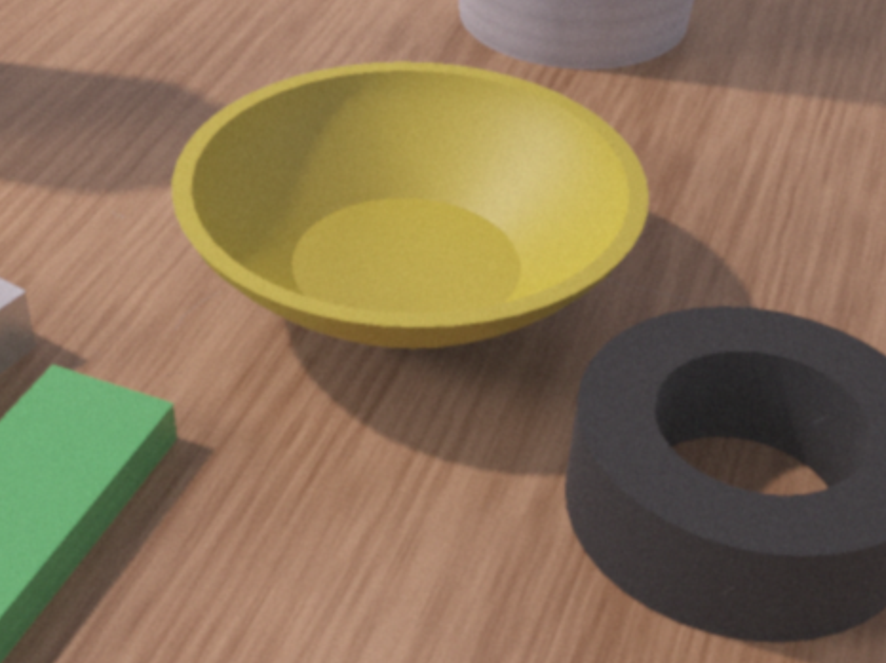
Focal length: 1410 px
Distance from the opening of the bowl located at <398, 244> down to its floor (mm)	19 millimeters
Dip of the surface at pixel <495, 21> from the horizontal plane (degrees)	86°
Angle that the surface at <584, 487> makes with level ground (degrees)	90°
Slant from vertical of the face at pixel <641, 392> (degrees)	90°
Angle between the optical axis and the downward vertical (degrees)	51°
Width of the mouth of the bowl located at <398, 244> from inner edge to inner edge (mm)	78 millimeters
